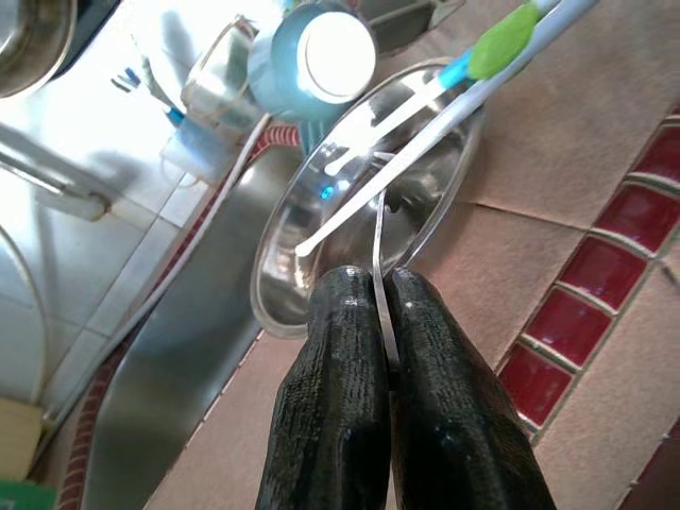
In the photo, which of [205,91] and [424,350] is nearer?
[424,350]

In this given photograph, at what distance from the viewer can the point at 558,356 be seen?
0.398 ft

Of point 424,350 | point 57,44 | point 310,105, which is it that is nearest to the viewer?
point 424,350

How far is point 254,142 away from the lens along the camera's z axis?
0.51 meters

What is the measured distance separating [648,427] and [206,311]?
0.50m

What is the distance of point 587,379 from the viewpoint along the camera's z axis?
0.12 m

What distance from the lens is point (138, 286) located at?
0.60m

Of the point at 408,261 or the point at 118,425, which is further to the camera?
the point at 118,425

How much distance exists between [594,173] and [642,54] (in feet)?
0.16

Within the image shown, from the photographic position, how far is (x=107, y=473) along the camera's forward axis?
0.43m

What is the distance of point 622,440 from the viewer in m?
0.14

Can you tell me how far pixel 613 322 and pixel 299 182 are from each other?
183mm

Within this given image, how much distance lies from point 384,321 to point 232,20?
0.52 meters

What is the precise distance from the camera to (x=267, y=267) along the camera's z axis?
9.98 inches

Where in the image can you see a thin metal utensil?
[377,261]

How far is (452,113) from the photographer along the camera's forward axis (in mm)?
154

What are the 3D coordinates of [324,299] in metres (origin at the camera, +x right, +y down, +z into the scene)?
(-0.004, 0.009, 0.085)

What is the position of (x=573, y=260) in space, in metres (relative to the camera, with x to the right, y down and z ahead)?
(0.069, 0.002, 0.128)
